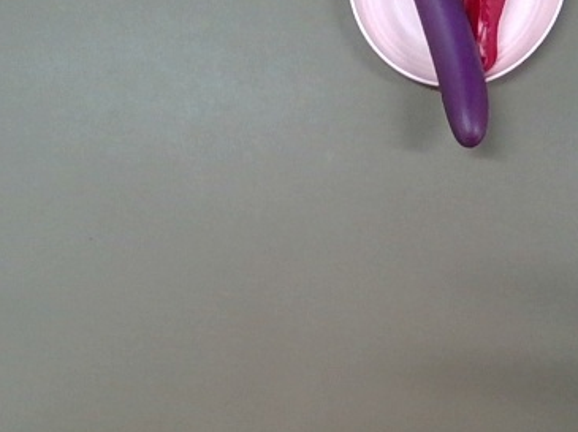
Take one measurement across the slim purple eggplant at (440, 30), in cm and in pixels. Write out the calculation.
Actual size ≈ 3.8 cm
Opposite edges: (425, 35), (467, 22)
Size in pixels = √((467 - 425)² + (35 - 22)²) = 44 px
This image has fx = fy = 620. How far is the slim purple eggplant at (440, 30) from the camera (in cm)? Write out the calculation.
Depth = focal length · actual size / size in pixels = 620 · 3.8 / 44 = 53.5 cm
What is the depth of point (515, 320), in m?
0.642
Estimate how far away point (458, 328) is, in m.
0.647
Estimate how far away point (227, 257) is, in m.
0.643
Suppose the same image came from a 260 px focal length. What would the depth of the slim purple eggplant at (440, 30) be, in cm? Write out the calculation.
Depth = focal length · actual size / size in pixels = 260 · 3.8 / 44 = 22.5 cm
